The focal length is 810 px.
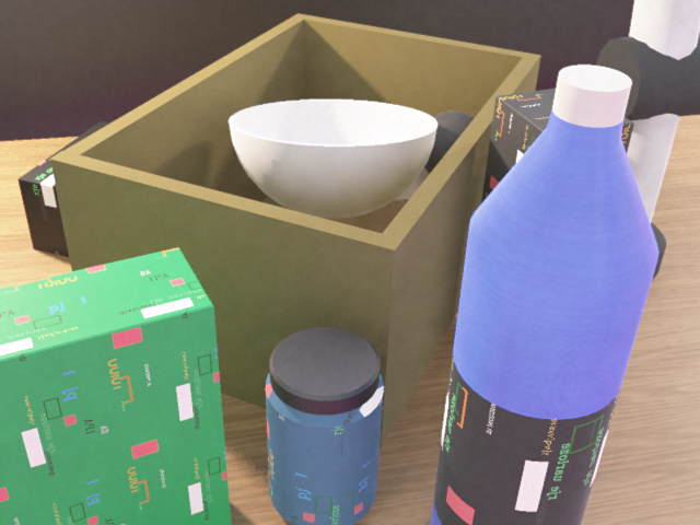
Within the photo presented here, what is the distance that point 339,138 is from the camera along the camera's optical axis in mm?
778

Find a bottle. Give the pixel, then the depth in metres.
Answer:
[546, 317], 0.362 metres

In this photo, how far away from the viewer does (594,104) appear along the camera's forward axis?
0.334 meters

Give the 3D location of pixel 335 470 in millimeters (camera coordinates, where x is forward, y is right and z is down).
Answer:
(485, -9, 124)

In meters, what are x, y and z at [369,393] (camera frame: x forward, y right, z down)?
(0.470, 0.011, 0.075)

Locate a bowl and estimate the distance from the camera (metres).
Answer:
(329, 166), 0.621 metres

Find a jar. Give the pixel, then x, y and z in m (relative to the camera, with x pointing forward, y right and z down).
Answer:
(324, 427), at (0.463, -0.015, 0.094)

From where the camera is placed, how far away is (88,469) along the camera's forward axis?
16.77 inches

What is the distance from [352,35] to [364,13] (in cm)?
26.4

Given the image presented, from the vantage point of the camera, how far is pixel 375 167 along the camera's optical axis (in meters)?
0.630

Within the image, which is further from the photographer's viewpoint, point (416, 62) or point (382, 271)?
point (416, 62)

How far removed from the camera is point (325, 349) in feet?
1.606

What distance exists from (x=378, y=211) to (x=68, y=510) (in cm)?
40.6

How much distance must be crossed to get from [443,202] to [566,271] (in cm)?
22.4

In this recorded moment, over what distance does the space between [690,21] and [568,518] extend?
1.357 ft

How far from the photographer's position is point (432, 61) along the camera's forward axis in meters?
0.811

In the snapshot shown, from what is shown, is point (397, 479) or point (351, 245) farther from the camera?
point (397, 479)

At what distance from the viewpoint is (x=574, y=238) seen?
34.9 cm

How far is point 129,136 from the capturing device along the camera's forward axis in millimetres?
625

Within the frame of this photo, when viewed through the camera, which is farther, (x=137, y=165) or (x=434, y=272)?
(x=137, y=165)
